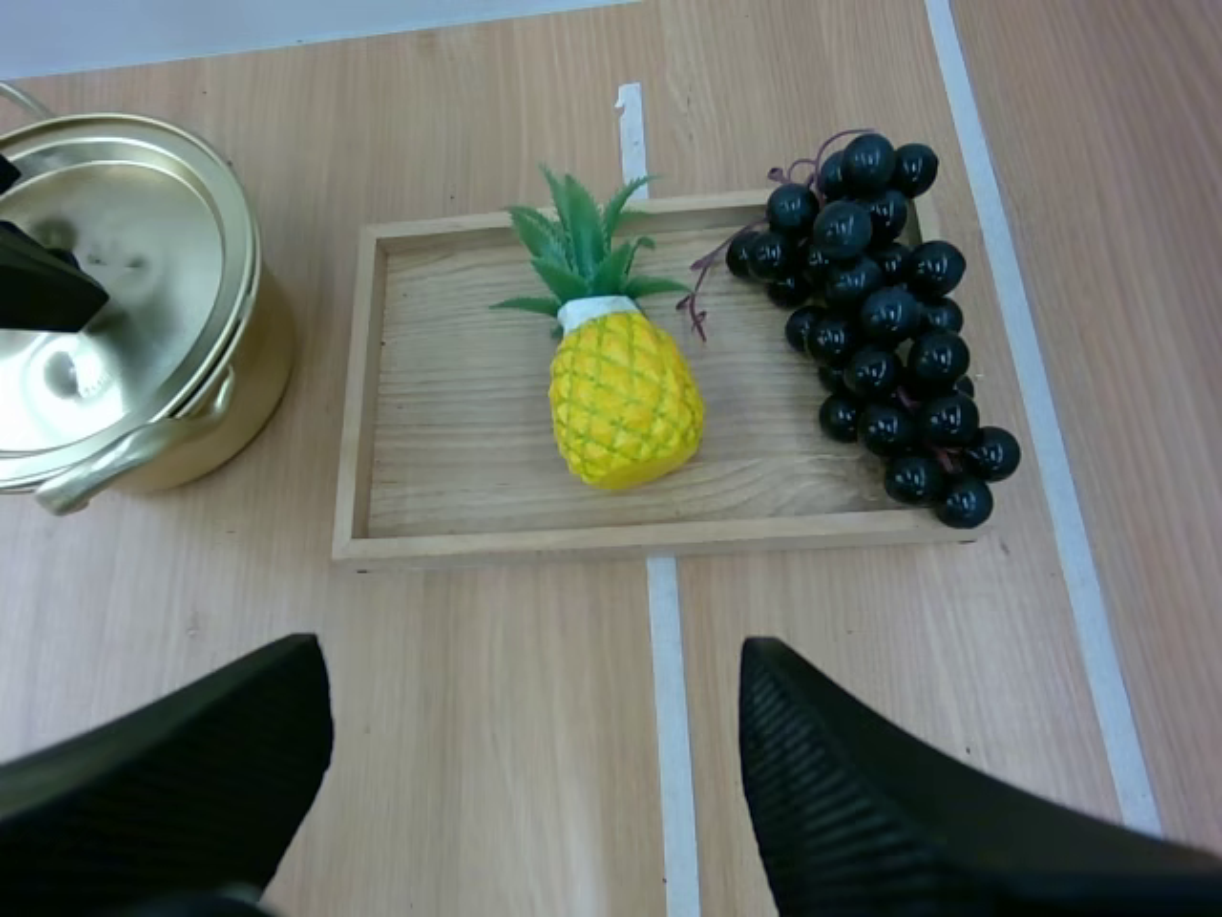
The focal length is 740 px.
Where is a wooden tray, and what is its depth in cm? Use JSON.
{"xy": [455, 476], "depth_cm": 32.2}
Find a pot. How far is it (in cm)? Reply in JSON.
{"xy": [142, 400], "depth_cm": 27.5}
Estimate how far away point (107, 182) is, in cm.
30.9
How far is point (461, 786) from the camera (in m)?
0.291
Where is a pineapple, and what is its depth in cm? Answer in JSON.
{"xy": [625, 396], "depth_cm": 26.3}
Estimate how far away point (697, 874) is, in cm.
27.3
